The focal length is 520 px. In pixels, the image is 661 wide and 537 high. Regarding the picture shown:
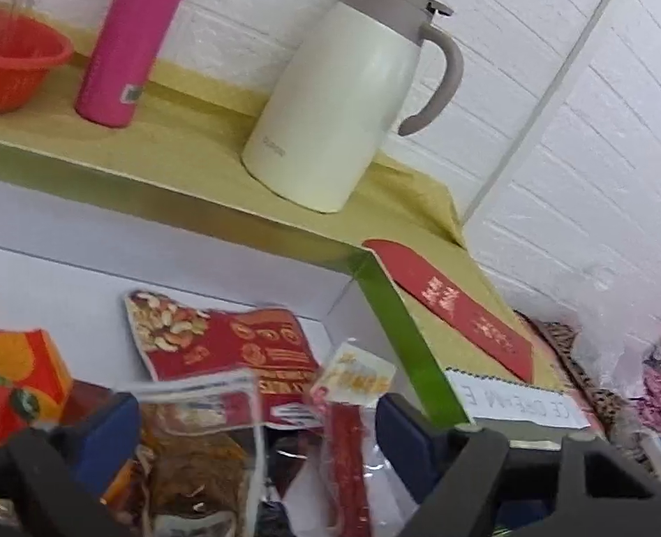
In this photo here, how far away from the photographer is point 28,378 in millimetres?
185

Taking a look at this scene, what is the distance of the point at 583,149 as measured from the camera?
2.574 feet

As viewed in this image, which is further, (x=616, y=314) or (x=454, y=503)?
(x=616, y=314)

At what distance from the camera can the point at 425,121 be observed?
513mm

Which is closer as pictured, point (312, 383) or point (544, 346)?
point (312, 383)

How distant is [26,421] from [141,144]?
37.3 centimetres

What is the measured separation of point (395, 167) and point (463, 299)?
0.702 feet

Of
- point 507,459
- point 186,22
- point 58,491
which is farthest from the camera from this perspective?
point 186,22

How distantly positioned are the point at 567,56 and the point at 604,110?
5.28 inches

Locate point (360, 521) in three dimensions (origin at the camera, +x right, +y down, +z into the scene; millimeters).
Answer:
(17, 125, 237)

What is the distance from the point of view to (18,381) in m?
0.18

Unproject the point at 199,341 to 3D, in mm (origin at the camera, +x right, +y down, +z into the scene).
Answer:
(-71, 40, 275)

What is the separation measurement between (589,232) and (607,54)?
0.35 metres

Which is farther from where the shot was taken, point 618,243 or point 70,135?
point 618,243

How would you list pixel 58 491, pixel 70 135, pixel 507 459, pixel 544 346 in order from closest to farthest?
1. pixel 58 491
2. pixel 507 459
3. pixel 70 135
4. pixel 544 346

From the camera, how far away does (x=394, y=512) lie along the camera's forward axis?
0.26 m

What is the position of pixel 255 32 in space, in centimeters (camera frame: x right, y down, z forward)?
(-8.1, -27.0, 54.8)

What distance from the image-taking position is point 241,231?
0.31 m

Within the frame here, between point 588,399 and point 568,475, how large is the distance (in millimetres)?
810

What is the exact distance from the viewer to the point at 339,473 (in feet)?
0.83

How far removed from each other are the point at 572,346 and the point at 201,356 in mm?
857

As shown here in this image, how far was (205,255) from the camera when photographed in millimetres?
313

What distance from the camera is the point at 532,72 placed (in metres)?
0.68
